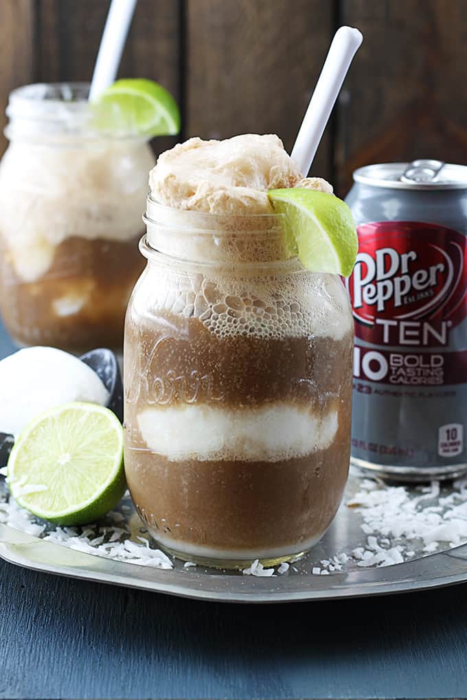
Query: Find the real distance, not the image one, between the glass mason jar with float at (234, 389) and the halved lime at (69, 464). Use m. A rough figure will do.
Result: 0.08 meters
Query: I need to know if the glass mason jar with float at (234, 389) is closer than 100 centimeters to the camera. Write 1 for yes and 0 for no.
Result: 1
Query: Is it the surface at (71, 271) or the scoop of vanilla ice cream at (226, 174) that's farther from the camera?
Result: the surface at (71, 271)
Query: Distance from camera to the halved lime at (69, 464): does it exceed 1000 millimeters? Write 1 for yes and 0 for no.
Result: 0
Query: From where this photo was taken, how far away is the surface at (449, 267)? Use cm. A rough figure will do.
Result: 61 centimeters
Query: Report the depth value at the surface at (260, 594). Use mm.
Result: 516 millimeters
